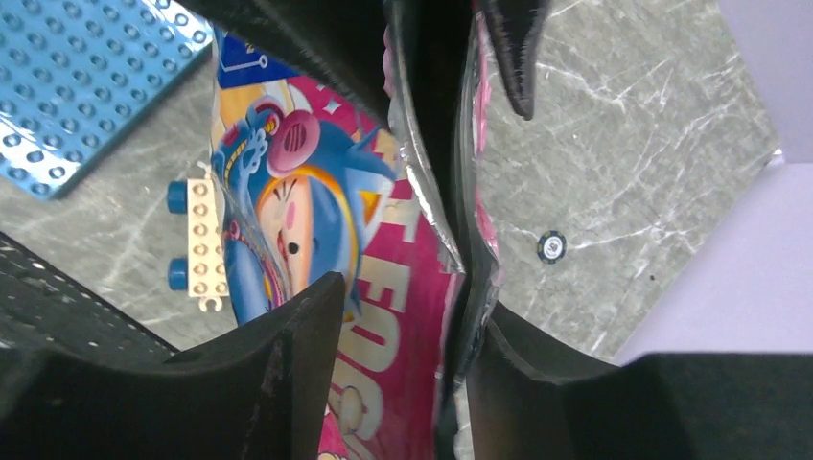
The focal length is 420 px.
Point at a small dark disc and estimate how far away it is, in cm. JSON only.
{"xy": [550, 246], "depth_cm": 48.6}
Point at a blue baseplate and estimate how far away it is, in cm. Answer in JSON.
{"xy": [86, 77], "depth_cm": 29.6}
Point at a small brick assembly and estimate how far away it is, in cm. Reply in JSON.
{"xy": [201, 240], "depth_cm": 33.3}
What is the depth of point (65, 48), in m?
0.291
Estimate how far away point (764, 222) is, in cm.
58.1
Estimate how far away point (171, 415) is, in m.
0.050
